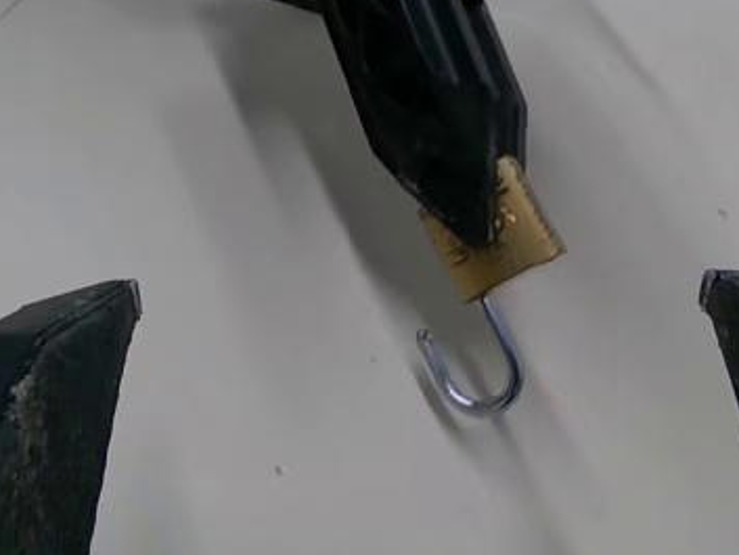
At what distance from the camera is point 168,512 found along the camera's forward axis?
16.0cm

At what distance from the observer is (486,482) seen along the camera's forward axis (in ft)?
0.59

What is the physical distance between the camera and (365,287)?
19.9cm

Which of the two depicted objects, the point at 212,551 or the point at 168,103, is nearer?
the point at 212,551

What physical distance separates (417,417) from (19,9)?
15.3cm

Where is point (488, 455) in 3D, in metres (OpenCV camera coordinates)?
(0.026, 0.039, 0.185)

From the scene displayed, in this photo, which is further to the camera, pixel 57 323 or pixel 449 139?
pixel 449 139

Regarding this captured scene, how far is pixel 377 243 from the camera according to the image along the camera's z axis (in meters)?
0.21

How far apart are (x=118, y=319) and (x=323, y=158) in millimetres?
126

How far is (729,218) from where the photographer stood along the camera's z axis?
24.4 cm

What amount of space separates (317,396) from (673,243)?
11.4 centimetres

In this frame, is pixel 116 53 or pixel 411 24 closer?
pixel 411 24

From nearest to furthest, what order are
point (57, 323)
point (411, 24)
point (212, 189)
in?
point (57, 323) → point (411, 24) → point (212, 189)

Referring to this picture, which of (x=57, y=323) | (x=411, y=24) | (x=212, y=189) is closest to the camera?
(x=57, y=323)

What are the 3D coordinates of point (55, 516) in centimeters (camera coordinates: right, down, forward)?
(-3.0, 2.3, 7.8)

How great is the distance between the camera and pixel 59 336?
8.1 centimetres

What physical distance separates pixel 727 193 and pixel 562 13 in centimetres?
8.2

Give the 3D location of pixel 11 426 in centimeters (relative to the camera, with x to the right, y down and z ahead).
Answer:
(-3.0, 1.2, 6.9)

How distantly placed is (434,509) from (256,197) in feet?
0.28

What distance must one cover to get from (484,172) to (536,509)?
0.07 m

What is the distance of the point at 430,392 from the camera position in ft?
0.62

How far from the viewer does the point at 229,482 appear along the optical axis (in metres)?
0.17

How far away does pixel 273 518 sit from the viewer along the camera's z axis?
6.50 inches
